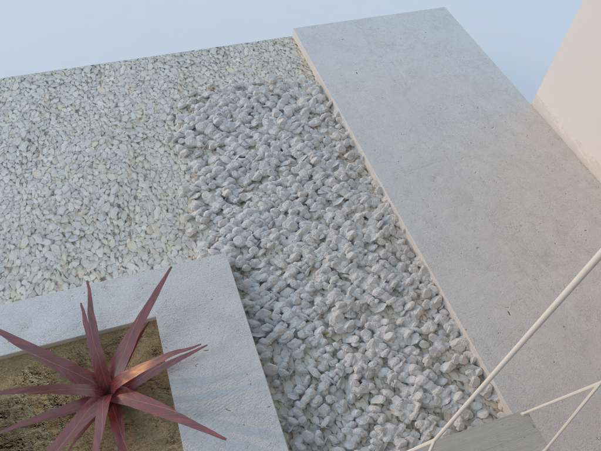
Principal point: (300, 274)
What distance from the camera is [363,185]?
2.57m

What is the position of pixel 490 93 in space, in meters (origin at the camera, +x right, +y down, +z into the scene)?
(1.09, -1.04, 2.98)

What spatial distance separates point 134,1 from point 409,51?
9.14 ft

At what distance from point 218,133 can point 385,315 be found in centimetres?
132

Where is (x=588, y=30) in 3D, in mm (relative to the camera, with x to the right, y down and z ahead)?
(1371, -1161, 2463)

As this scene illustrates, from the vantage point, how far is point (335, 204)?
2.50 meters

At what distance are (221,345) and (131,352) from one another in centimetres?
32

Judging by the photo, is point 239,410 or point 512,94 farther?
point 512,94

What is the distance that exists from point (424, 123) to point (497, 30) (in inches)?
99.5

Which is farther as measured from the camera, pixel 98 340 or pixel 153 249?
pixel 153 249

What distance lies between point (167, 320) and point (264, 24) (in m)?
3.45

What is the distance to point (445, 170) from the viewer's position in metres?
2.61

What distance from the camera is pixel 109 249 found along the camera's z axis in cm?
229

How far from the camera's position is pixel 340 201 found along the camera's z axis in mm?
2491

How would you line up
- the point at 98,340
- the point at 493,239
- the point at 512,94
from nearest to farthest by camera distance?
the point at 98,340 → the point at 493,239 → the point at 512,94

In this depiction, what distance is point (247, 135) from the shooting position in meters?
2.73

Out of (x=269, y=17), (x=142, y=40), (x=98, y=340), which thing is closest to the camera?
(x=98, y=340)

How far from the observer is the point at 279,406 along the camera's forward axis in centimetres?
193

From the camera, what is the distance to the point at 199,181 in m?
2.51

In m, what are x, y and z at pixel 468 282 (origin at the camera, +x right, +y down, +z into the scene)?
(0.72, 0.03, 2.23)

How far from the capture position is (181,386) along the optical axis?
72.4 inches

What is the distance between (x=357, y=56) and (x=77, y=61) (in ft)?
7.69
